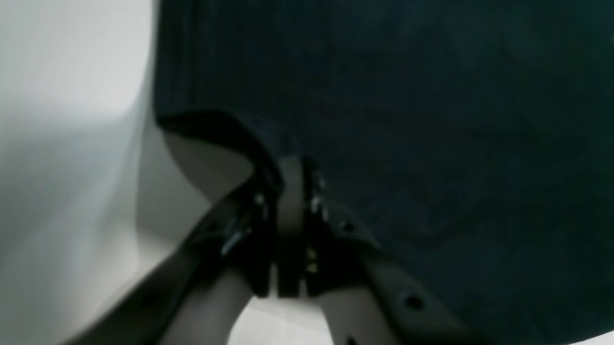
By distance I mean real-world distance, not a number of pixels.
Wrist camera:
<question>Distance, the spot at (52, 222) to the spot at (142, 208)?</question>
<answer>Approx. 3.9 centimeters.</answer>
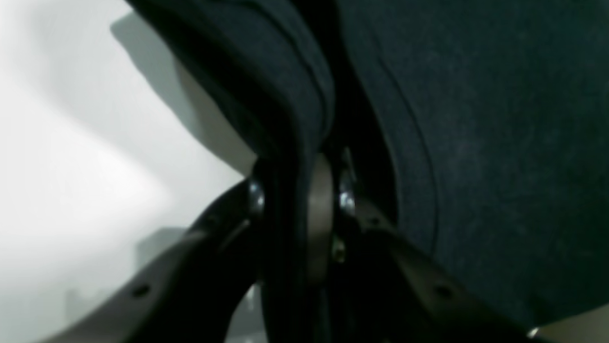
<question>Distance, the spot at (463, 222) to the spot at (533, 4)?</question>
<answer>Approx. 11.5 centimeters.</answer>
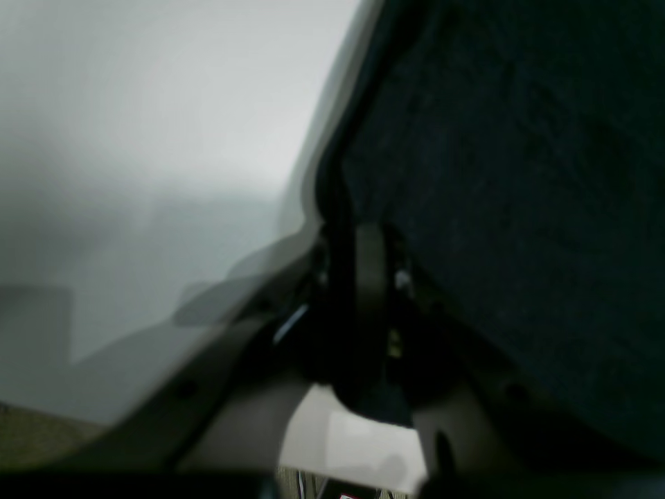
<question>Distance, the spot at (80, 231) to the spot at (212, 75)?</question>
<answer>Approx. 5.6 centimeters.</answer>
